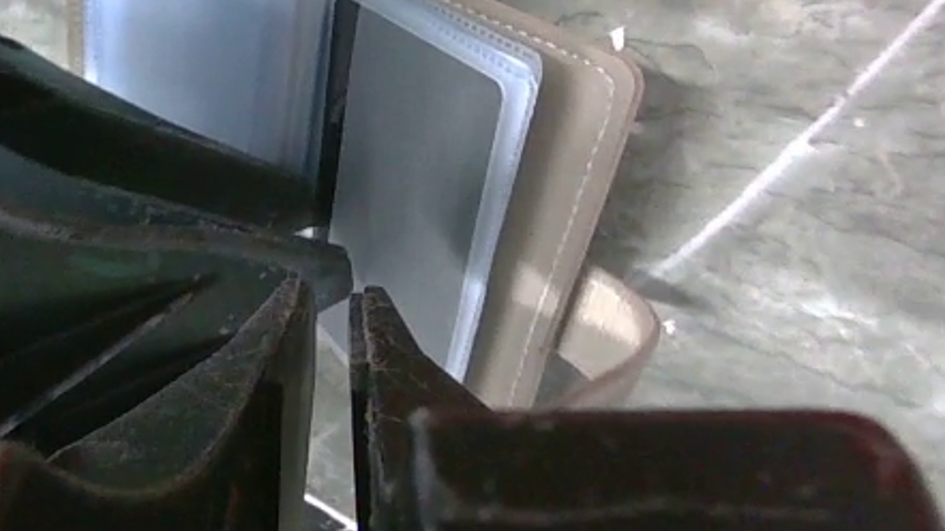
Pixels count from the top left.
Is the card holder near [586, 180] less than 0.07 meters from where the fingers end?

Yes.

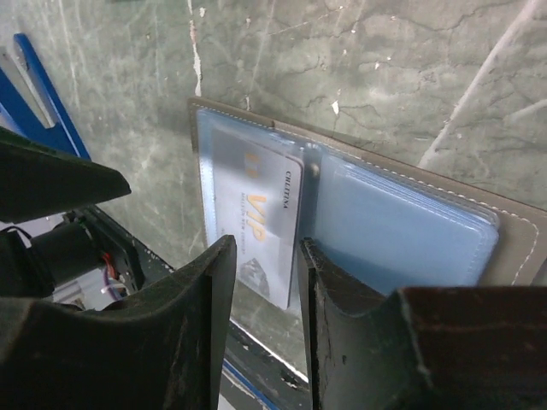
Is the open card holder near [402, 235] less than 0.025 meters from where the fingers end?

No.

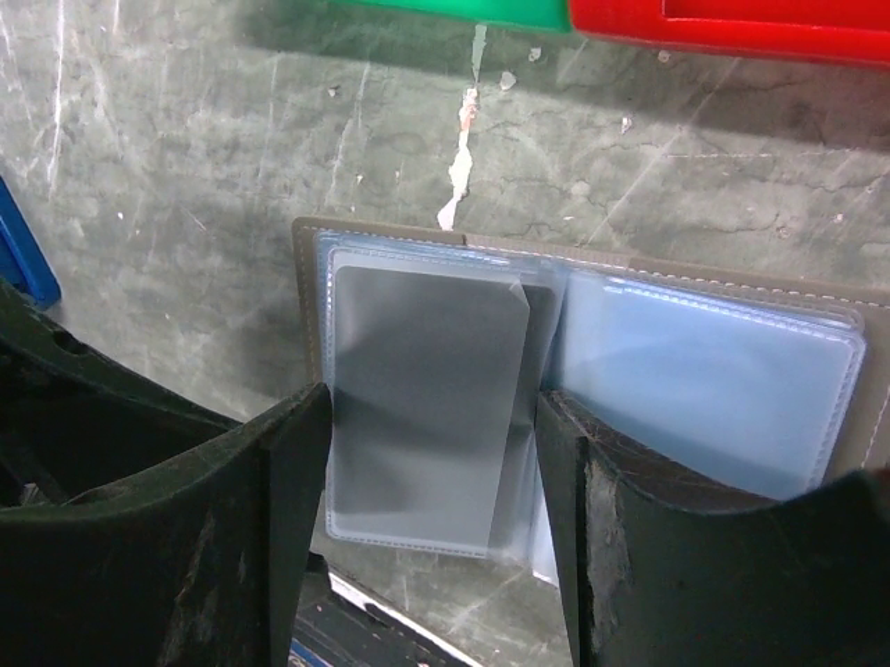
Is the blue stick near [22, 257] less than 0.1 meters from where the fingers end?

No.

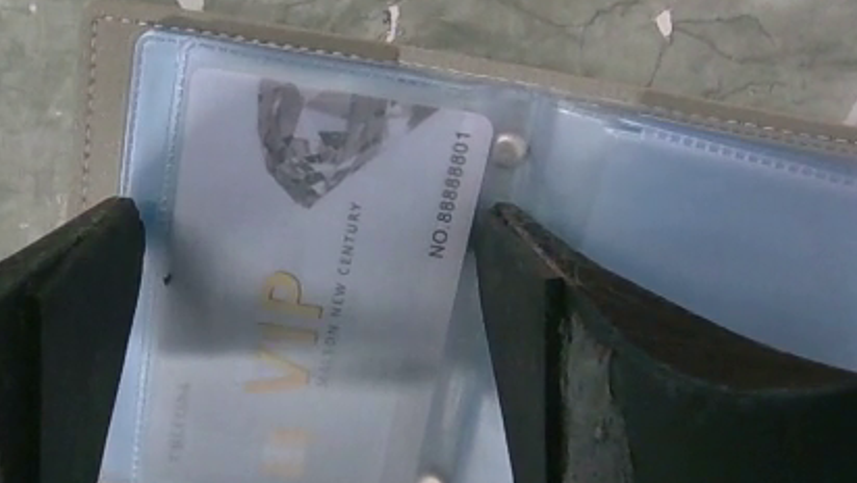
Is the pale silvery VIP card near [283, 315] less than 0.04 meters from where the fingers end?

Yes.

